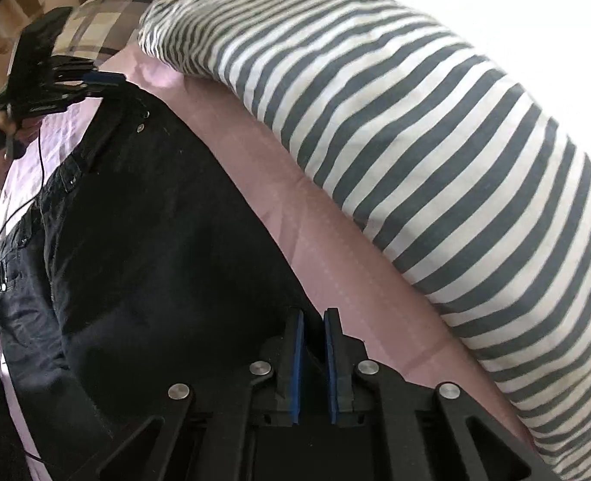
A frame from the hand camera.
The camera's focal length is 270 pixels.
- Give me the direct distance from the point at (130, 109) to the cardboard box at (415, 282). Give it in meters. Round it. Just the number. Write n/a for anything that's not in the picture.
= n/a
